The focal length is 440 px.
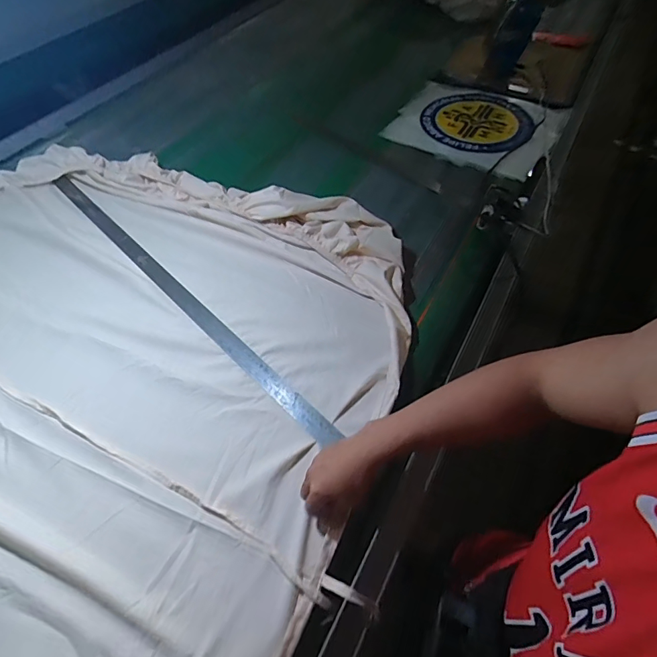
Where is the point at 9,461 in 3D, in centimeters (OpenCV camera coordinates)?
(-46.5, 19.4, 64.6)

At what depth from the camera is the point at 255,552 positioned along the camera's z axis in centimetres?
57.3

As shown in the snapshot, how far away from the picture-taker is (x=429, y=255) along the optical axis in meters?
0.887

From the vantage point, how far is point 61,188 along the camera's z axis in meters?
1.037

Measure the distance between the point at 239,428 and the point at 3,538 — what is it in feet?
1.082

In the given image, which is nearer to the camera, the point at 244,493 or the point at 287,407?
the point at 244,493

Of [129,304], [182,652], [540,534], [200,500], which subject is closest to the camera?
[540,534]

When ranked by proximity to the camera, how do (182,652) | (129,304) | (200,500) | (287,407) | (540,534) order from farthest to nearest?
1. (129,304)
2. (287,407)
3. (200,500)
4. (182,652)
5. (540,534)

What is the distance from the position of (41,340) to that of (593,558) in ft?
2.789

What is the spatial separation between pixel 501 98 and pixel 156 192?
39.46 inches

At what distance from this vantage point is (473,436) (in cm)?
50.8

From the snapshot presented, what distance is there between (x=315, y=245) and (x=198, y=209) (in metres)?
0.266

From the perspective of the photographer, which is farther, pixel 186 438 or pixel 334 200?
pixel 334 200

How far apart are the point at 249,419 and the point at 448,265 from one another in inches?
19.25

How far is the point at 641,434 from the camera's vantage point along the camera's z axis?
0.295 meters

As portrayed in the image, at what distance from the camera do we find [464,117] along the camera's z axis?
1.183m

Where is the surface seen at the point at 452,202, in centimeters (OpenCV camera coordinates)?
(27.8, -28.4, 99.8)

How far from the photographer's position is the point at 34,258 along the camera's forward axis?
889 millimetres

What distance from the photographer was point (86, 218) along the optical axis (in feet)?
3.197

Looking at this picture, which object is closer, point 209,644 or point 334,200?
point 209,644

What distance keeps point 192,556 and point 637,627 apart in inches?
19.23

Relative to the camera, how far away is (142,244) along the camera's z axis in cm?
91.7

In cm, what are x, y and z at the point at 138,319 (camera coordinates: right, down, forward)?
(-34.4, -1.6, 80.3)
